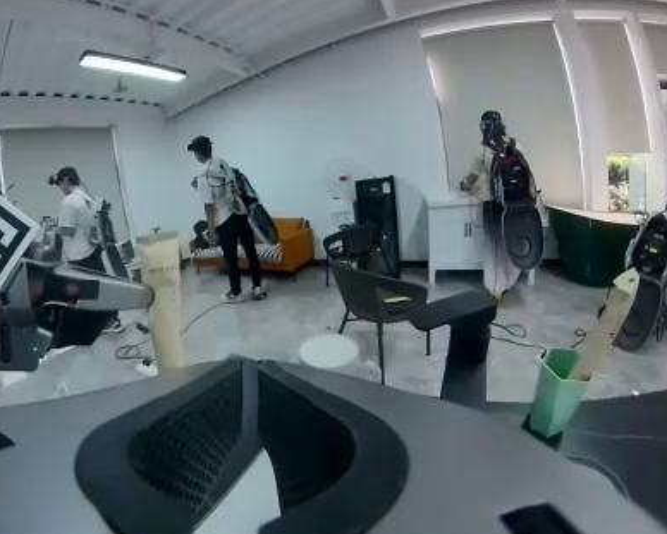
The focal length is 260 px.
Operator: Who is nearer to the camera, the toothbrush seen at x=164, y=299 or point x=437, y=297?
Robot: The toothbrush seen at x=164, y=299 sits closer.
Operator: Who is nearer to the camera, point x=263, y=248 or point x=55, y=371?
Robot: Point x=55, y=371 sits closer.
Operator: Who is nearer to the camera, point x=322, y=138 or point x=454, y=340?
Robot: Point x=454, y=340 sits closer.
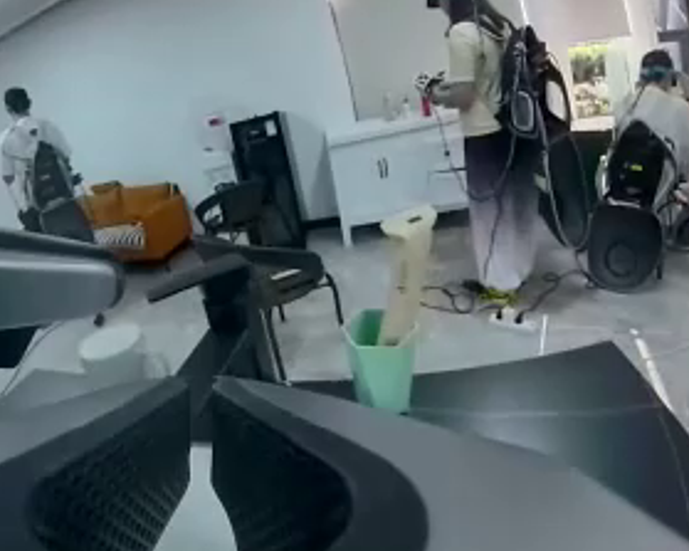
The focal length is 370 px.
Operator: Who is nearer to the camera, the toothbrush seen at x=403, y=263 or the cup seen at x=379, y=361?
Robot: The toothbrush sits closer.
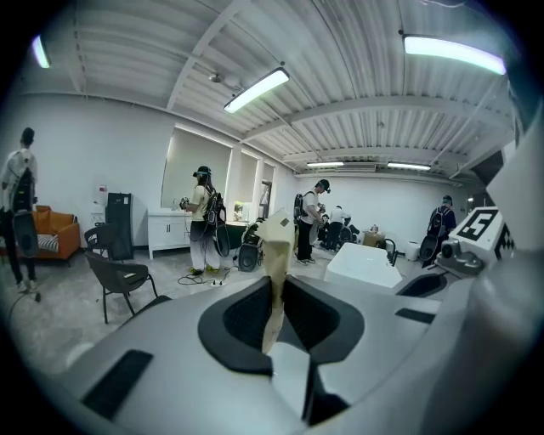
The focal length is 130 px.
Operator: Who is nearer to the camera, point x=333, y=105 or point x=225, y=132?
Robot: Point x=333, y=105 sits closer.
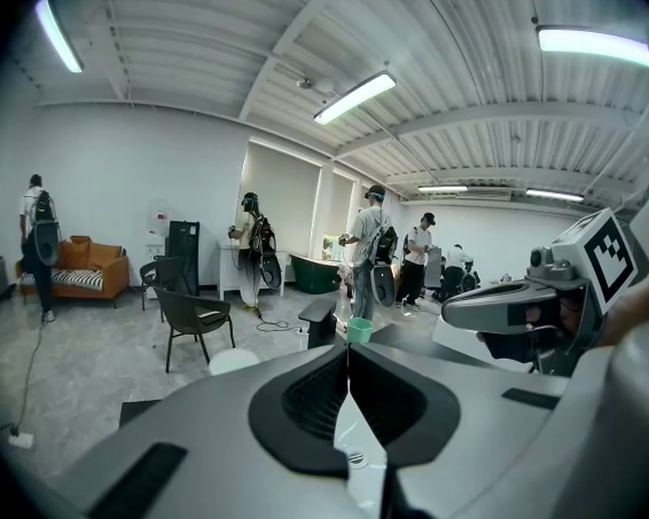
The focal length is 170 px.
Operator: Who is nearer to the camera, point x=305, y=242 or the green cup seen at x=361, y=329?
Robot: The green cup seen at x=361, y=329 sits closer.
